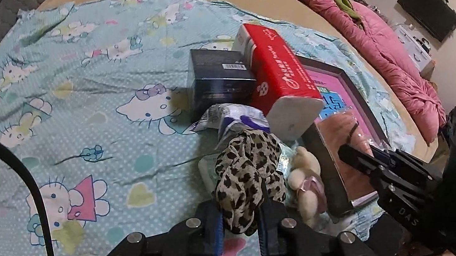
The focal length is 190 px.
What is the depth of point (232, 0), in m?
0.52
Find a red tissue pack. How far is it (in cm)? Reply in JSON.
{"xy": [281, 73], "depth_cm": 20.9}
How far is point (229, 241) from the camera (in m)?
0.17
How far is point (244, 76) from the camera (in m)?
0.22
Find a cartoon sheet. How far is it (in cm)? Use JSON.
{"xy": [86, 112], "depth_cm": 18.4}
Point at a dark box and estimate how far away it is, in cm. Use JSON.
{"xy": [219, 80], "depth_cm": 20.5}
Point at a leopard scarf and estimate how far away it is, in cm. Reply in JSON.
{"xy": [249, 174], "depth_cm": 9.9}
